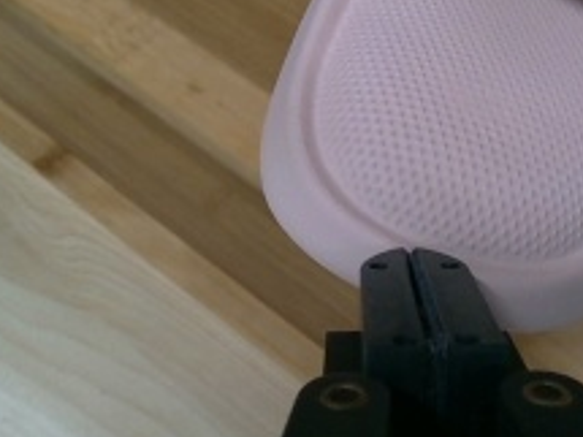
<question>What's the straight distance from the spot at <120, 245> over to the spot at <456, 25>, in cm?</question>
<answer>26.8 centimetres.</answer>
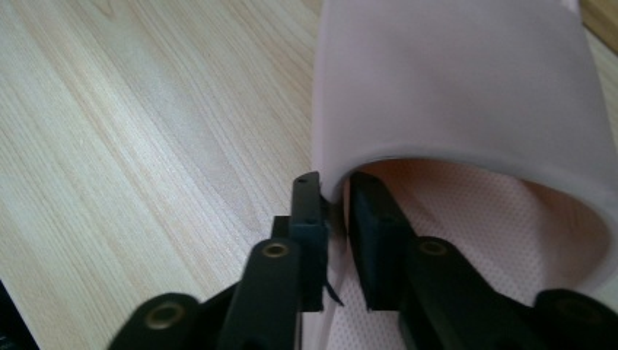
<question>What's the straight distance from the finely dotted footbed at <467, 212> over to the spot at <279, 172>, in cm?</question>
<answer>8.5 centimetres.</answer>
